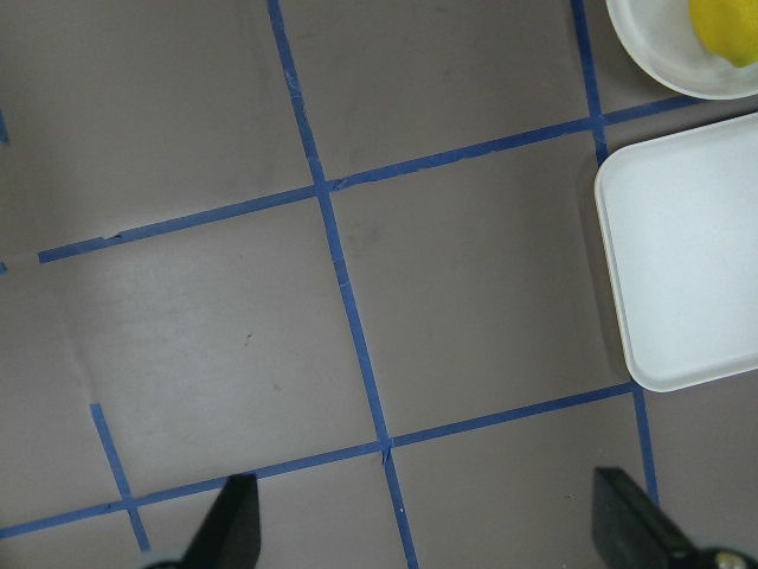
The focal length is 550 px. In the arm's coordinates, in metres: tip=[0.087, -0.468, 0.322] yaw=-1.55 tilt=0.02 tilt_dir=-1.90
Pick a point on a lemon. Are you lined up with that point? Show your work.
Lemon: pixel (725, 24)
Spot straight below the gripper: (389, 306)
Gap right in the picture ≈ 0.257 m
Gap up in the picture ≈ 0.219 m
Picture right, in the arm's axes = (cos(yaw), sin(yaw)) = (cos(-1.55), sin(-1.55)) = (0.021, -1.000)
Picture up, in the arm's axes = (-sin(yaw), cos(yaw)) = (1.000, 0.021)
Move = gap right × picture right + gap up × picture up = 0.257 × (0.021, -1.000) + 0.219 × (1.000, 0.021) = (0.224, -0.252) m
Goal = tip + move = (0.087, -0.468) + (0.224, -0.252) = (0.311, -0.720) m
Length of the move = √(0.224² + (-0.252)²) = 0.337 m
Lined up (within 0.02 m)? 0.337 ≥ 0.02, so no
